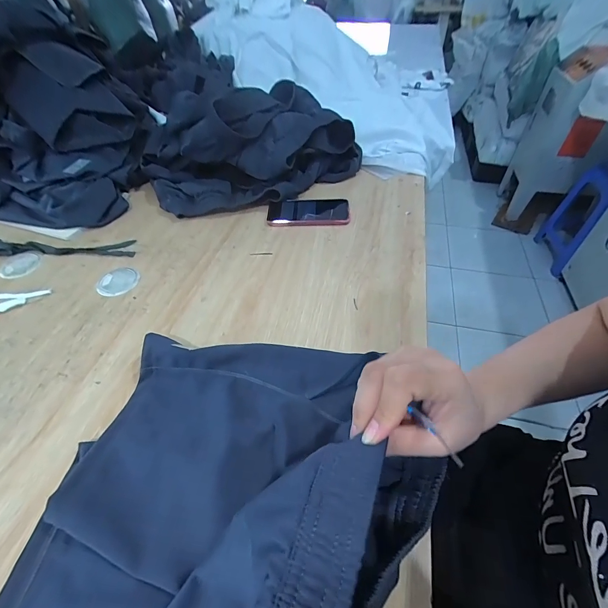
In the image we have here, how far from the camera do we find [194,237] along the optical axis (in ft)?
2.07

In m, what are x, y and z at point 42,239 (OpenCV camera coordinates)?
(-0.495, -0.122, 0.622)

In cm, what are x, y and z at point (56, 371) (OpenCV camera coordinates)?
(-32.8, 8.9, 43.4)

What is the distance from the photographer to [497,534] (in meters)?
0.33

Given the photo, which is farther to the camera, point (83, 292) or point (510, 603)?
point (83, 292)

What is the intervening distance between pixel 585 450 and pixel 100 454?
0.41m

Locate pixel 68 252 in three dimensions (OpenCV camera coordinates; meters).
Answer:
(-0.427, -0.094, 0.596)

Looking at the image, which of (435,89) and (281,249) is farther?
(435,89)

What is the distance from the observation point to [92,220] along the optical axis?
0.64 metres

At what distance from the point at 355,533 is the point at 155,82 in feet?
3.89

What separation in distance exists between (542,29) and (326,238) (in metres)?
2.17

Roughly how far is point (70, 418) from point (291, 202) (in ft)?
1.69

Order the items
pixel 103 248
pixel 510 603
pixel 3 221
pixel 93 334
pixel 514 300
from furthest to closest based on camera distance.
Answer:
pixel 514 300
pixel 3 221
pixel 103 248
pixel 93 334
pixel 510 603

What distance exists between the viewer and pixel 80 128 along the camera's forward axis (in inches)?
26.75

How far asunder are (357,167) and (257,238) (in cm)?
32.4

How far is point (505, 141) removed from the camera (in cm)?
197.4

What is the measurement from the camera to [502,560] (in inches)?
12.32

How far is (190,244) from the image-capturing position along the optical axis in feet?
2.00

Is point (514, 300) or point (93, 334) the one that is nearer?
point (93, 334)

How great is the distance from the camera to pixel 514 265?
5.459 feet

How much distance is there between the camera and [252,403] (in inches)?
15.00

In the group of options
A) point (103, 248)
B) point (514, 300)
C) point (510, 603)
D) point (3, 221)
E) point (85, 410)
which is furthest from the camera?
point (514, 300)

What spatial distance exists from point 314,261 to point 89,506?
1.412ft
